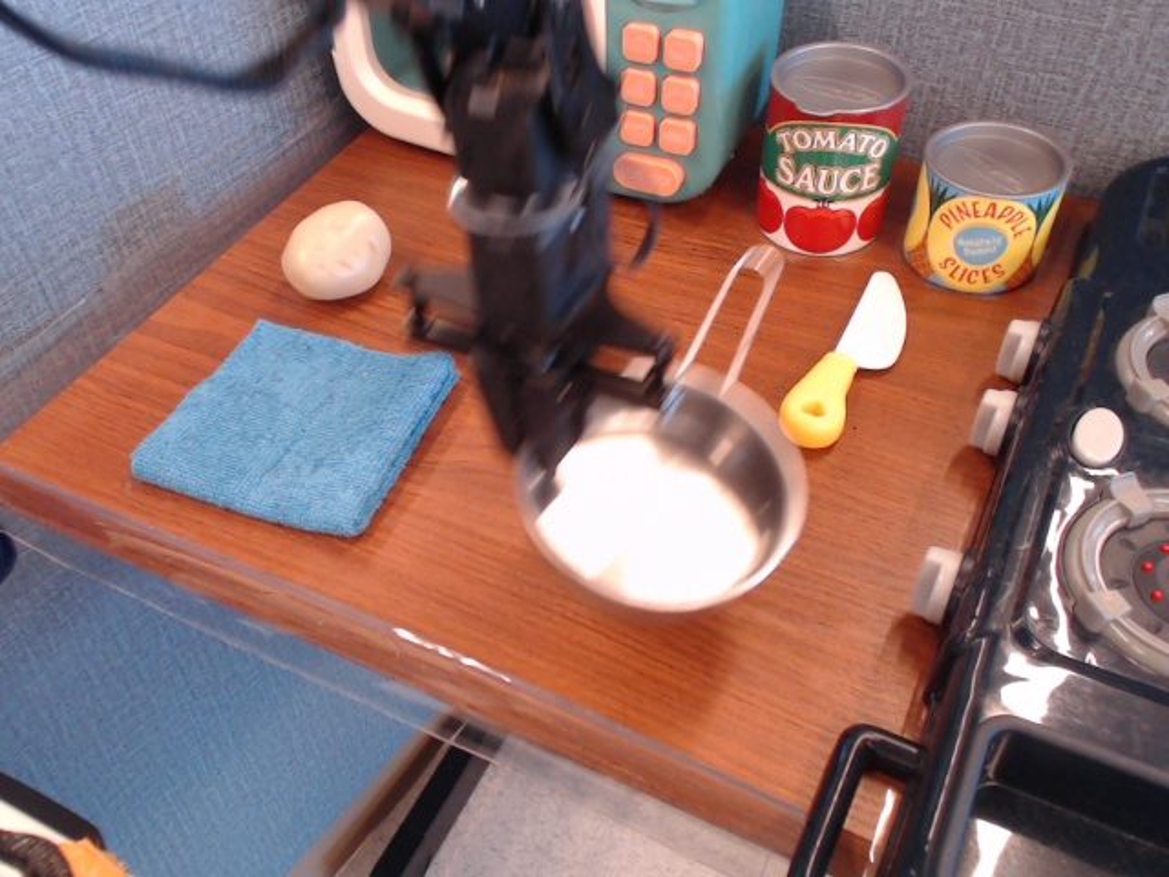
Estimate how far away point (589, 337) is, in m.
0.35
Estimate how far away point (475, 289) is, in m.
0.37
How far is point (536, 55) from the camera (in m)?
0.32
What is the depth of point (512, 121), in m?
0.30
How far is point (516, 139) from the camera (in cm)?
30.8
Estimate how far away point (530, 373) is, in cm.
37.8
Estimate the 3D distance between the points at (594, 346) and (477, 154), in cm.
6.9
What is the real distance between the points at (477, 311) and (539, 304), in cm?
2.8
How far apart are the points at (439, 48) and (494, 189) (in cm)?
4.1
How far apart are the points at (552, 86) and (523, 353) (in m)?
0.10
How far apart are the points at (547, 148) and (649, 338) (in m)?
0.07
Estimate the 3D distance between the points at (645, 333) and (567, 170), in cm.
5.6
